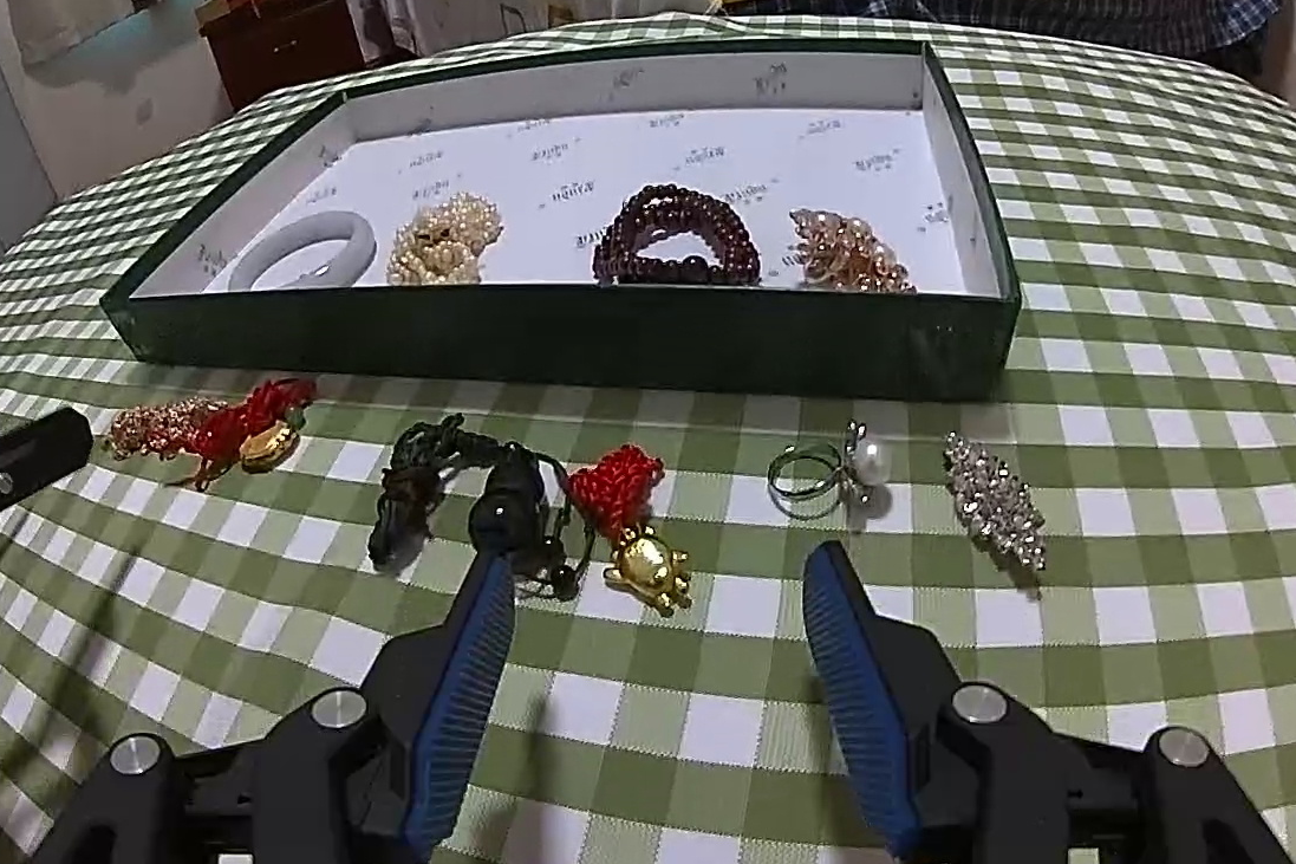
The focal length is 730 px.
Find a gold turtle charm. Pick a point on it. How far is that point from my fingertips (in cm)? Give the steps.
Where the fingertips would meet: at (660, 589), depth ≈ 12.9 cm
Gold turtle charm: at (648, 569), depth ≈ 15.6 cm
Ahead = object depth - fingertip depth = 15.6 - 12.9 = 2.7 cm
Right of the fingertips ≈ -0.2 cm
Down from the fingertips ≈ 0.3 cm
Total distance = sqrt(ahead^2 + right^2 + down^2) = sqrt(2.7^2 + (-0.2)^2 + 0.3^2) = 2.7 cm
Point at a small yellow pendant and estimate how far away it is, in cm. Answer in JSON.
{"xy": [273, 446], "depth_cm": 20.2}
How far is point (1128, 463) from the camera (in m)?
0.159
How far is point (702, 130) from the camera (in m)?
0.328
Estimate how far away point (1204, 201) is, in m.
0.246
